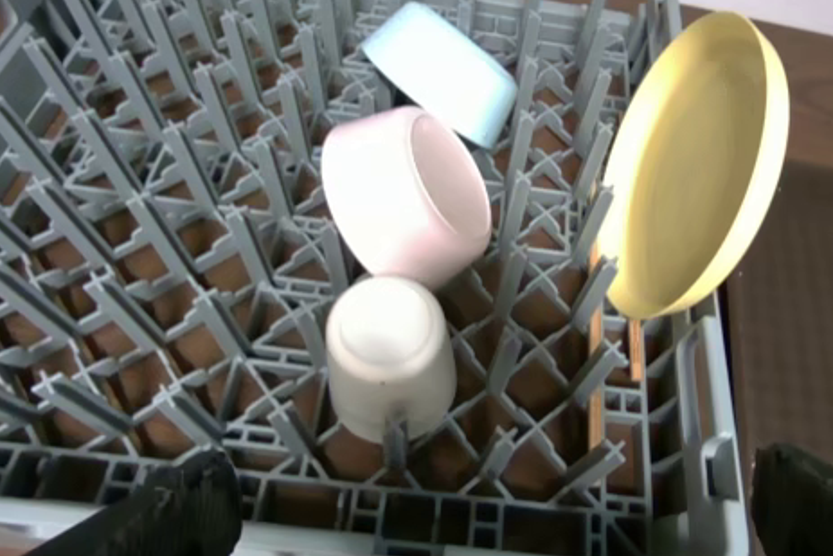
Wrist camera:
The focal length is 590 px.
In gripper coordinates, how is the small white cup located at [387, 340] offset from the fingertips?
left by 4.8cm, down by 8.0cm, forward by 16.5cm

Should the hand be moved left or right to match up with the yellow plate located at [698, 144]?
right

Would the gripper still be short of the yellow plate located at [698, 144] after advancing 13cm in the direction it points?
yes

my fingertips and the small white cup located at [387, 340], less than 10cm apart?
no

